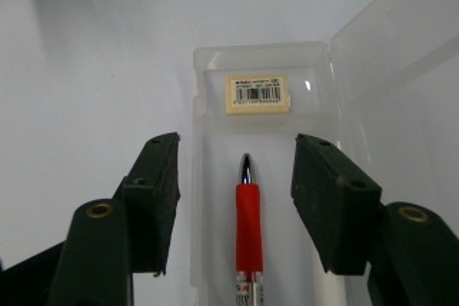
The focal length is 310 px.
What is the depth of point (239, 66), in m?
0.185
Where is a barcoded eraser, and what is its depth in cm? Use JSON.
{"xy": [258, 93], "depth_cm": 16.1}
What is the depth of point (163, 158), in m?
0.087
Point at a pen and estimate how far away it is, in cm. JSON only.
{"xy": [249, 243], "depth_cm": 13.6}
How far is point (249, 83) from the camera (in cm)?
16.4
